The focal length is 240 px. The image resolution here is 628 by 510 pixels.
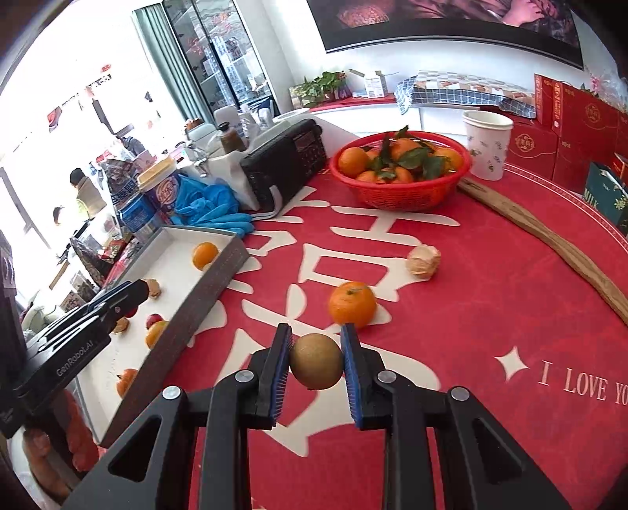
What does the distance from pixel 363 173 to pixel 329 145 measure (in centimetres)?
17.8

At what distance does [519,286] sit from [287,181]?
30.2 centimetres

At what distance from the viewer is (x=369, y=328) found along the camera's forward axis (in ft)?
0.571

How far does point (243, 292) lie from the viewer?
9.45 inches

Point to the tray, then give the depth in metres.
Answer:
(204, 297), 0.227 metres

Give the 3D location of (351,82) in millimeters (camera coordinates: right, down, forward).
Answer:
(262, -1377, 1392)

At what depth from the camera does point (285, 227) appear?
29.5 centimetres

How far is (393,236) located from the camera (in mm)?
231

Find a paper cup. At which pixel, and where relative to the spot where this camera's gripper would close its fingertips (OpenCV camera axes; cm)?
[487, 144], offset (20.7, -18.7, 8.3)

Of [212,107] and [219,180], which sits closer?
[219,180]

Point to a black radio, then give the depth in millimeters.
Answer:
[286,165], 309 millimeters

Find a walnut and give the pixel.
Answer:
[424,260]

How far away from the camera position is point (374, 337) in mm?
168

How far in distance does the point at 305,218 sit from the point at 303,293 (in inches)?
4.57

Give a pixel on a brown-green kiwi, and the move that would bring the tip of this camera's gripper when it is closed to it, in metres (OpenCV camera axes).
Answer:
[316,367], offset (-0.001, 0.005, -0.033)

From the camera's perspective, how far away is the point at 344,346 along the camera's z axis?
0.329ft

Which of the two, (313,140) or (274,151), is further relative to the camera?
(313,140)

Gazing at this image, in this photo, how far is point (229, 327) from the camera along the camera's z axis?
0.214 metres

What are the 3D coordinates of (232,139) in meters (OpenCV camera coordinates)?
(-0.109, -0.169, 0.271)

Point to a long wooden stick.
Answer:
(550, 239)

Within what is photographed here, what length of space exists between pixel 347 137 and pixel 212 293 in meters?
0.361

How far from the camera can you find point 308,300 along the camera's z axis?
21.0 centimetres

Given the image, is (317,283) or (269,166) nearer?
(317,283)
